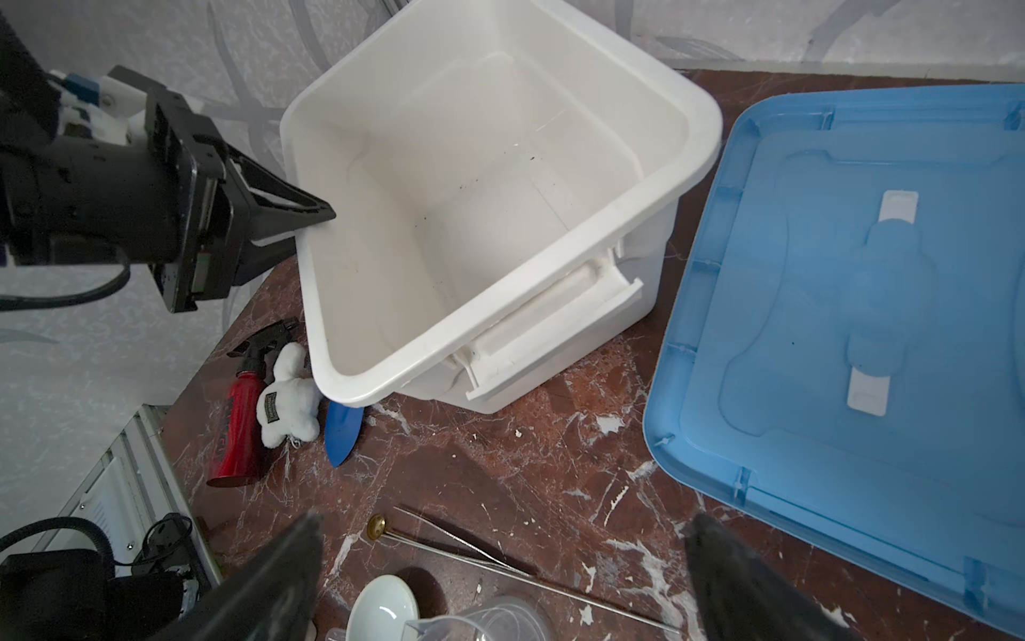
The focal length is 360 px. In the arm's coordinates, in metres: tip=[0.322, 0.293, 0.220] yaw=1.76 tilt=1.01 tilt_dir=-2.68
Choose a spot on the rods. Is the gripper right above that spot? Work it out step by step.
Rods: at (499, 560)
Spot straight below the gripper: (608, 526)
Gap right in the picture: about -0.087 m
Gap up in the picture: about -0.021 m
Picture right, in the arm's axes = (cos(yaw), sin(yaw)) = (cos(1.76), sin(1.76)) = (-0.188, 0.982)
Picture up, in the arm's axes = (-sin(yaw), cos(yaw)) = (-0.982, -0.188)
Move = gap right * picture right + gap up * picture up = -0.087 * (-0.188, 0.982) + (-0.021) * (-0.982, -0.188) = (0.037, -0.081) m
Goal = tip + move = (0.322, 0.293) + (0.037, -0.081) = (0.359, 0.212) m
Length of the move = sqrt(0.037^2 + (-0.081)^2) = 0.089 m
Lined up (within 0.02 m)? 0.089 >= 0.02, so no
